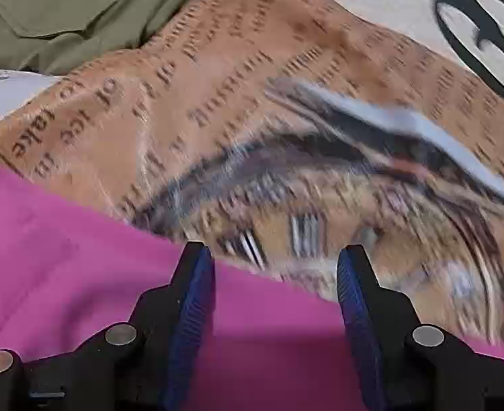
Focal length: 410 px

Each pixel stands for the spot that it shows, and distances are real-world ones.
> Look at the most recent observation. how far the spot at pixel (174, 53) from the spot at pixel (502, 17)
15.8 cm
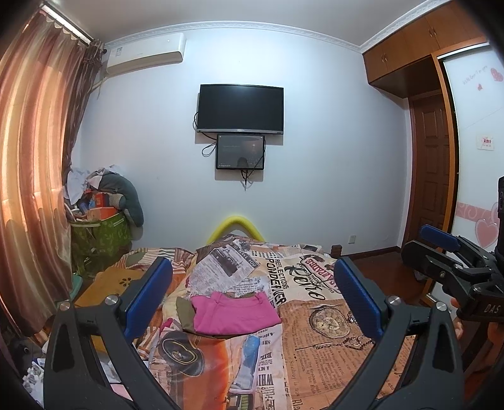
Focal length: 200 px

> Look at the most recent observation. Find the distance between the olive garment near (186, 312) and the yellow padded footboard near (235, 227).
118.4 cm
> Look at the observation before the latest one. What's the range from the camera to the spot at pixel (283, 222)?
12.3 cm
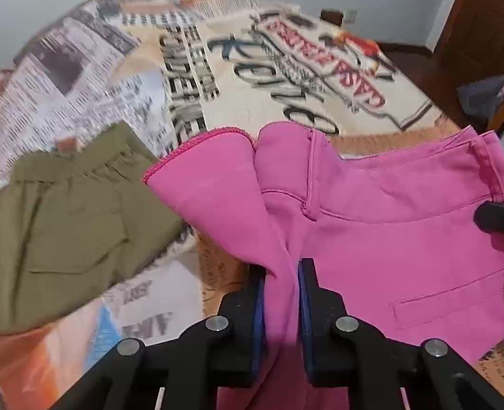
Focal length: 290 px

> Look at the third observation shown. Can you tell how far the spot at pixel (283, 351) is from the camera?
9.4 cm
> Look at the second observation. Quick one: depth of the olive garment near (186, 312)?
52.7 cm
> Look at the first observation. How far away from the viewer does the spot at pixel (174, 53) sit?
14.9 cm
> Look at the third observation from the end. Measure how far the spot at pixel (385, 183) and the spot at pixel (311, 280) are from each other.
3.7 cm
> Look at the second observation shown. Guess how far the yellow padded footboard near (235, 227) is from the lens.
170.0 cm
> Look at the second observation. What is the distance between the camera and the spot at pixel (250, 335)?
46.5 cm
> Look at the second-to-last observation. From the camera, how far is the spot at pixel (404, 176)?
187.5 cm
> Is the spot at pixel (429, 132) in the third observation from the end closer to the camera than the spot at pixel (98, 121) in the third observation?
Yes
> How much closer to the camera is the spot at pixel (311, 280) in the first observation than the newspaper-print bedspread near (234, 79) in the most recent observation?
25.3 cm
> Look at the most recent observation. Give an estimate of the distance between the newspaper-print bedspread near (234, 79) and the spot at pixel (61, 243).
29.7 cm
